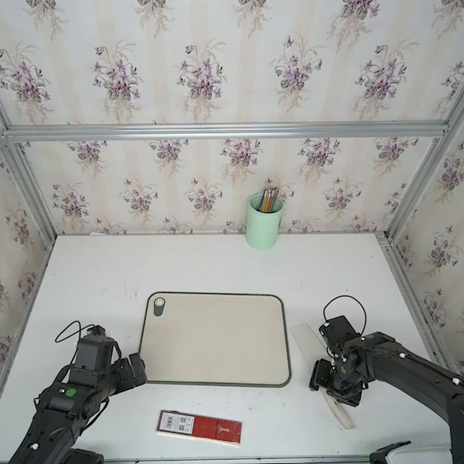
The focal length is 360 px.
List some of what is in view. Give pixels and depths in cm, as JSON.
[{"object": "wooden chopsticks in cup", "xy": [269, 195], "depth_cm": 110.6}, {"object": "red rectangular box", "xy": [216, 429], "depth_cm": 81.2}, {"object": "mint green utensil cup", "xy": [262, 228], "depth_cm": 114.0}]
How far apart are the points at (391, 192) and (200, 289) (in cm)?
70.0
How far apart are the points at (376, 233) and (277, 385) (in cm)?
70.4
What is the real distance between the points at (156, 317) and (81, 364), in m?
0.400
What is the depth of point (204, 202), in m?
1.185
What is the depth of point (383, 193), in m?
1.160
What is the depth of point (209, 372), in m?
0.908
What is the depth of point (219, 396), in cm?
88.1
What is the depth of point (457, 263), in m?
0.990
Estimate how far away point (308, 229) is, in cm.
127.2
